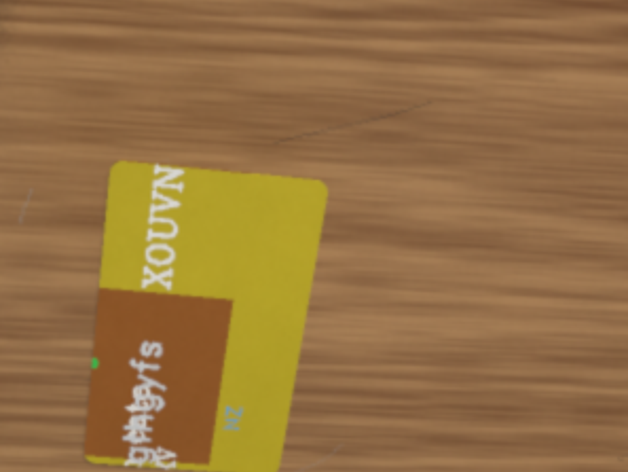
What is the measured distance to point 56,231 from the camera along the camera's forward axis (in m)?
0.230

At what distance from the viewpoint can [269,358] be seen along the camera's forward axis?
25.1 cm

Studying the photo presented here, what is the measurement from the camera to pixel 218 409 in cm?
25.4

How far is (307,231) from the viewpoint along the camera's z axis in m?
0.240

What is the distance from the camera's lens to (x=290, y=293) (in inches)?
9.65

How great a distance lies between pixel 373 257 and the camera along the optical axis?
0.246m

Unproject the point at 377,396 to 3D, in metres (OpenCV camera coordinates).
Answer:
(0.017, 0.044, 0.261)

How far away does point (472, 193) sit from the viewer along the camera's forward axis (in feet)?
0.802

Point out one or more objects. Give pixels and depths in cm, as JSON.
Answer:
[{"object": "card", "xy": [199, 316], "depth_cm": 24.3}]

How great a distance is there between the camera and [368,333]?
0.833ft

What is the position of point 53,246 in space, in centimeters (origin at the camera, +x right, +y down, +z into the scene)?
(-6.5, 0.3, 23.1)
